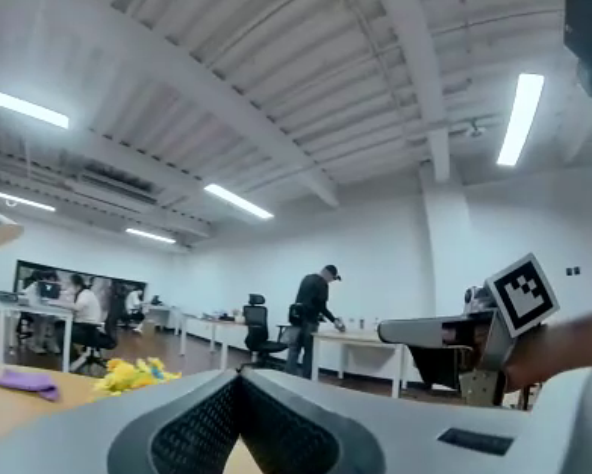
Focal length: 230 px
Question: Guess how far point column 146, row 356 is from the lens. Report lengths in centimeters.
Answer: 292.9

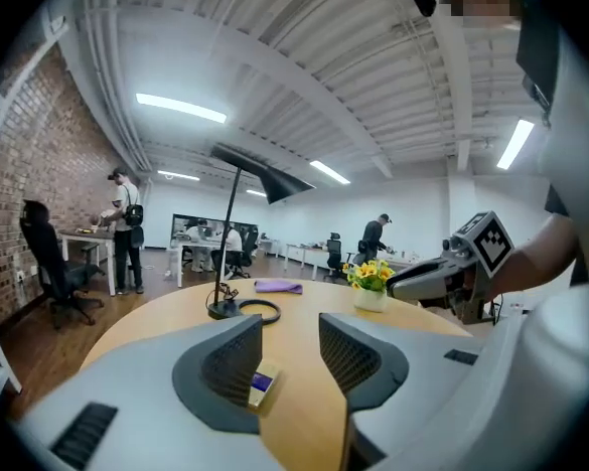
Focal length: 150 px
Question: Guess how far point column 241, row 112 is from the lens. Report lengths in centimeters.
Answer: 212.4

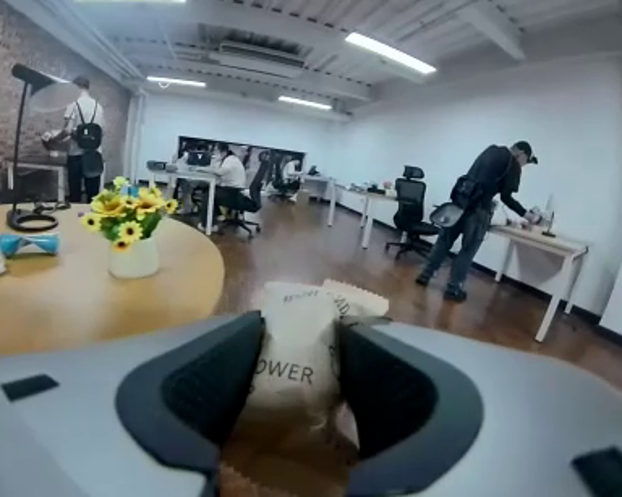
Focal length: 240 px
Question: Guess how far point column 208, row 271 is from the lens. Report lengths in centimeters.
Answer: 52.3

